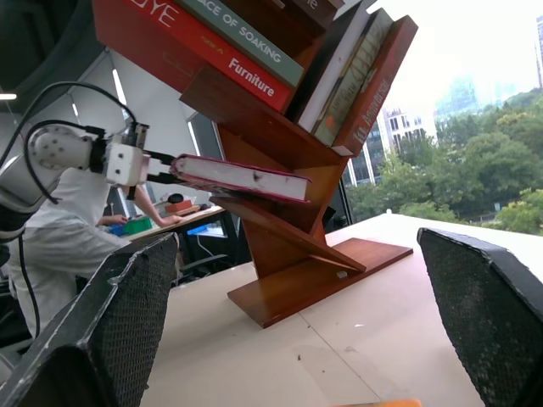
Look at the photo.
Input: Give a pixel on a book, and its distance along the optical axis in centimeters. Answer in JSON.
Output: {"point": [242, 177], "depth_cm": 39.9}
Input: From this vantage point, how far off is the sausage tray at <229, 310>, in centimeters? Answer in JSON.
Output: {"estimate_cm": null}
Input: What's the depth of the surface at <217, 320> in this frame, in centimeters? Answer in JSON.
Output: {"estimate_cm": 51.0}
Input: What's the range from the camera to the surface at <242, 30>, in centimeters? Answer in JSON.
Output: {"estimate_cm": 38.4}
